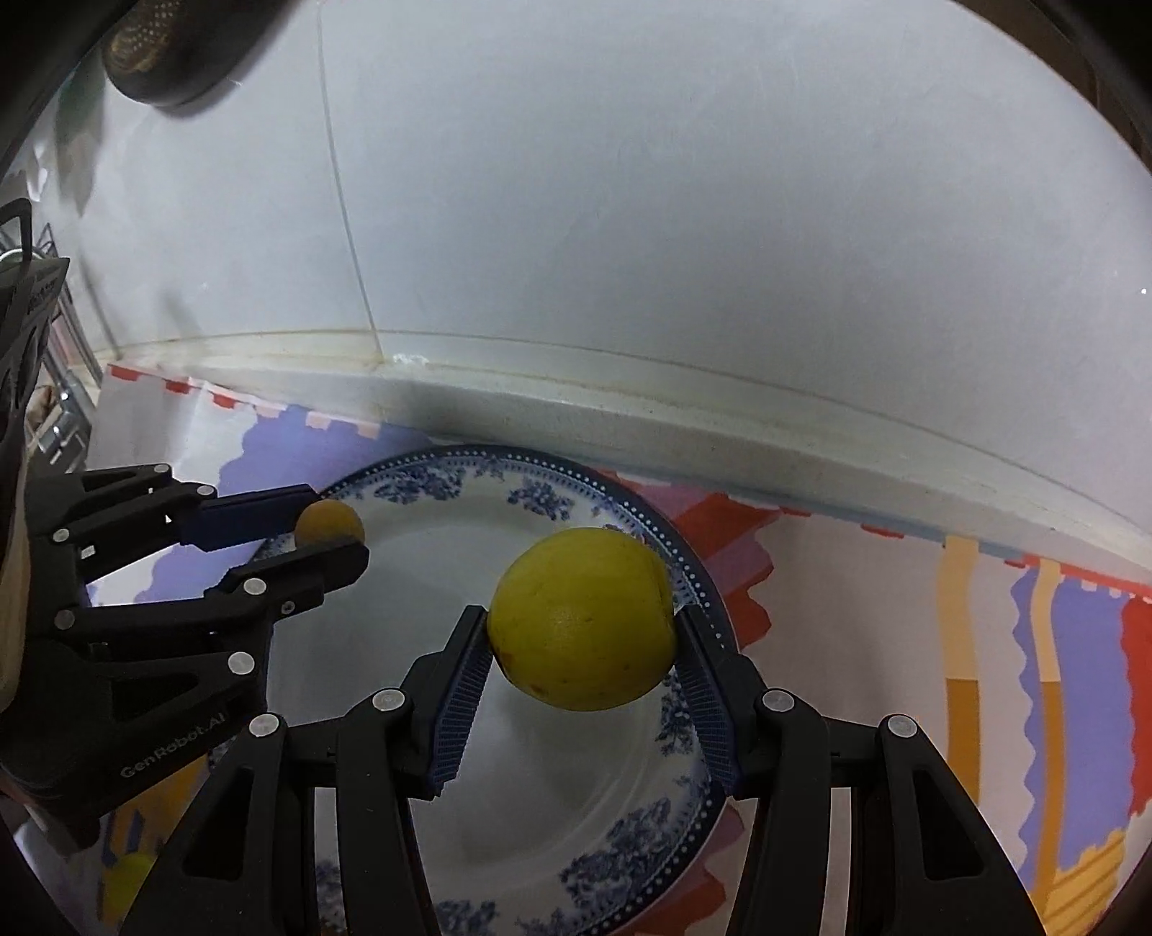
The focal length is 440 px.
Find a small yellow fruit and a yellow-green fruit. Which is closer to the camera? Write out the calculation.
Small yellow fruit: at (322, 521), depth ~ 14.0 cm
Yellow-green fruit: at (582, 631), depth ~ 8.8 cm
Comparison: 8.8 < 14.0
Closer: yellow-green fruit
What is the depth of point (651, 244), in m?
0.140
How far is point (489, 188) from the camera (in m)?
0.136
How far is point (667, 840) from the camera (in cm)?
10.4
